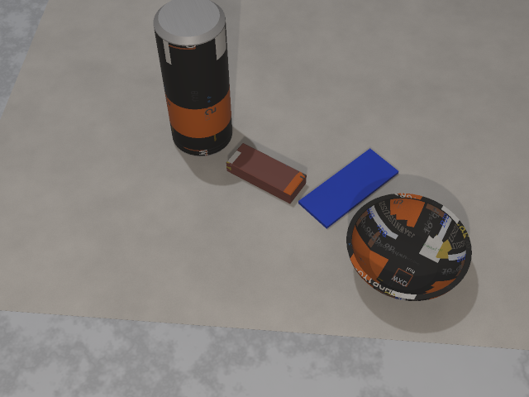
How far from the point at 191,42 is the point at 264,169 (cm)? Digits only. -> 13
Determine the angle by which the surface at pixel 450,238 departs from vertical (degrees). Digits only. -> 35
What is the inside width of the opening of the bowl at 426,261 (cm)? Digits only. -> 8
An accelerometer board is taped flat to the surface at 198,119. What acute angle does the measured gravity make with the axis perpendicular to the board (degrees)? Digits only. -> 90
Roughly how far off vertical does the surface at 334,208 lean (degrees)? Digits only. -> 90
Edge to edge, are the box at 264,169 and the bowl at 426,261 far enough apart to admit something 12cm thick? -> No
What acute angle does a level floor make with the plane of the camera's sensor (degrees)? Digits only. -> 36
